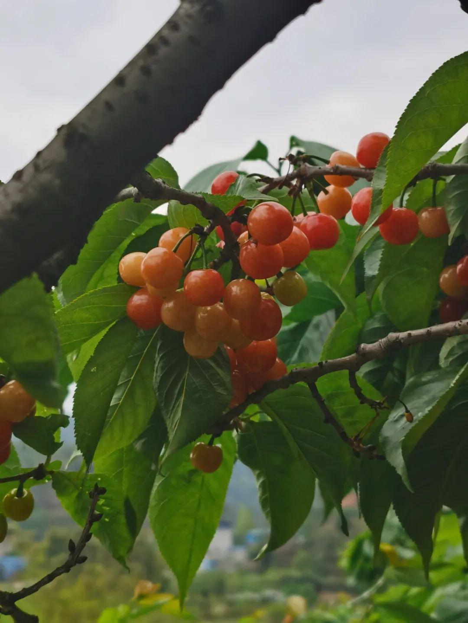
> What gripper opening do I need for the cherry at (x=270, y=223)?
1.7 centimetres.
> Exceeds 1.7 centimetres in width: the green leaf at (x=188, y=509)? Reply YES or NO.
YES.
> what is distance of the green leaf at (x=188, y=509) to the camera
49.7 centimetres.
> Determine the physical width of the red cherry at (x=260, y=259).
1.7 centimetres.
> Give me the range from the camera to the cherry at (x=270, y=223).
36.9 centimetres.
